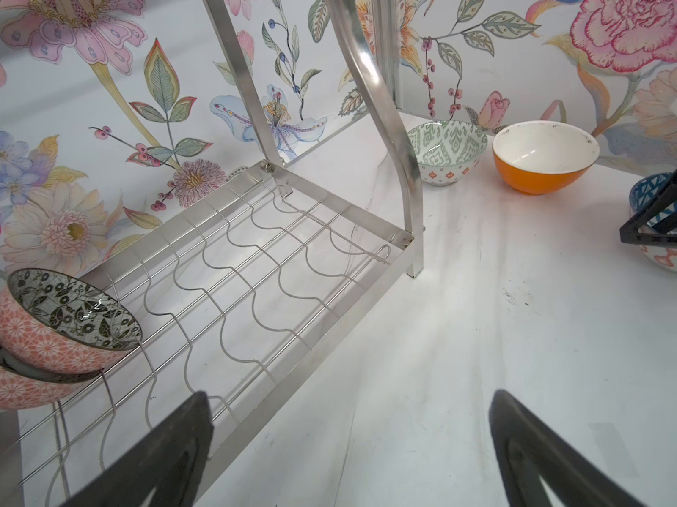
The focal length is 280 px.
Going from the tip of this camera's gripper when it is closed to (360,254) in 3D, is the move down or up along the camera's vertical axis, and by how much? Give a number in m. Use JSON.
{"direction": "up", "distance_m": 0.047}

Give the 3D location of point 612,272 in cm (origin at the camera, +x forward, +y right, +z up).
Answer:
(28.7, 28.9, -1.9)

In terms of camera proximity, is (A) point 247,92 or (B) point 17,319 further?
(A) point 247,92

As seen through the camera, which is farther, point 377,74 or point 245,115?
point 245,115

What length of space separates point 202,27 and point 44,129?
0.792ft

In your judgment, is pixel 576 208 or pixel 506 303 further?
pixel 576 208

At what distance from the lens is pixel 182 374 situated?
0.315 meters

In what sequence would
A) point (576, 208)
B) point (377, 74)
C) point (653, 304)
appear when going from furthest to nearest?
point (576, 208)
point (653, 304)
point (377, 74)

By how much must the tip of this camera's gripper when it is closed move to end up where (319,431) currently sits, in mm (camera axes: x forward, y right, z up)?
(159, -21, -98)

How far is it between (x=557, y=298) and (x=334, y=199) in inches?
10.27

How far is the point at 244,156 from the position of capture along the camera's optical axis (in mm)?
547

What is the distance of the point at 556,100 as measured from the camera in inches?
17.63

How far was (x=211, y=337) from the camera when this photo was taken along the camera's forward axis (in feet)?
1.096

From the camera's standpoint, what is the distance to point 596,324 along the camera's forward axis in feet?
0.849

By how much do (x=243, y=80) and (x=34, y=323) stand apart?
30.8cm

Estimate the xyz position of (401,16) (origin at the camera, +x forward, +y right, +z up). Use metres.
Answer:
(0.566, 0.130, 0.453)

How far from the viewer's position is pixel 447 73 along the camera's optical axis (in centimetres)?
56.1

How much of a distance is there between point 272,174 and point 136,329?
25.8cm

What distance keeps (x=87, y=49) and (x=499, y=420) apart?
0.534m

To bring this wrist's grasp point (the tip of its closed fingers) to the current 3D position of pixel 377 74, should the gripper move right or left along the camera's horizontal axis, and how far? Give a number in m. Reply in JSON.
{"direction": "right", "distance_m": 0.026}

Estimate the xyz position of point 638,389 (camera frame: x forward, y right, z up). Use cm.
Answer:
(22.3, 24.4, -10.4)

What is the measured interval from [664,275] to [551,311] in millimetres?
123

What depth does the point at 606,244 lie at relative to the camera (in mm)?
307

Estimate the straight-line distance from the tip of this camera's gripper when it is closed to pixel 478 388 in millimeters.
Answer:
204

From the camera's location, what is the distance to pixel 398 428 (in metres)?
0.244

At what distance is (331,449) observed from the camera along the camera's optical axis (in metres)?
0.245

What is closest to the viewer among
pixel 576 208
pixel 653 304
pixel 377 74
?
pixel 377 74
